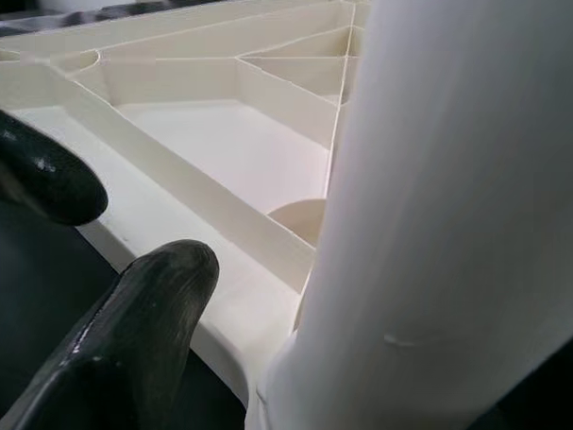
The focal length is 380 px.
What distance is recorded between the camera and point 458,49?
0.046 m

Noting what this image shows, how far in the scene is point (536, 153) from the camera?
0.049 metres

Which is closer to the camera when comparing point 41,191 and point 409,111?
point 409,111

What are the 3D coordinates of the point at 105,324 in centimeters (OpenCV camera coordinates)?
(-2.9, 1.8, 6.1)

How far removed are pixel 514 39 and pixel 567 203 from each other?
23 millimetres

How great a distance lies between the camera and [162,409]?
0.213 ft

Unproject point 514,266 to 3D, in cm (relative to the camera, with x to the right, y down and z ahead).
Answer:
(3.5, 0.8, 5.8)

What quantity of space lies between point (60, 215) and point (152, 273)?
0.056 metres

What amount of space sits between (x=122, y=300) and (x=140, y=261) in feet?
0.045

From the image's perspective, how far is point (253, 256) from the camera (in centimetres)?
14.2

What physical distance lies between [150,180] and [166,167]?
0.123ft

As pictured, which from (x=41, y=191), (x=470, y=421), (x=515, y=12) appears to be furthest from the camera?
(x=41, y=191)

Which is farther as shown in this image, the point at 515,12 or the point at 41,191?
the point at 41,191

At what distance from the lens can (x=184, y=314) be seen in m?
0.074

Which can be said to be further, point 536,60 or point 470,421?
point 470,421

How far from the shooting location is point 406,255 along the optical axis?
62mm

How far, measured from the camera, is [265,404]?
0.078 metres

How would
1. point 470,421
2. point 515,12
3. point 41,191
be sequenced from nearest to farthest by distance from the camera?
point 515,12 → point 470,421 → point 41,191

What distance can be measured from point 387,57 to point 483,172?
21mm

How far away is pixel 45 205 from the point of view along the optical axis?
0.108 metres

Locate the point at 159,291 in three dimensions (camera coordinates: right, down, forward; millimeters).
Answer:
(-23, 14, 69)

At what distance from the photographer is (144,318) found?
2.51 inches
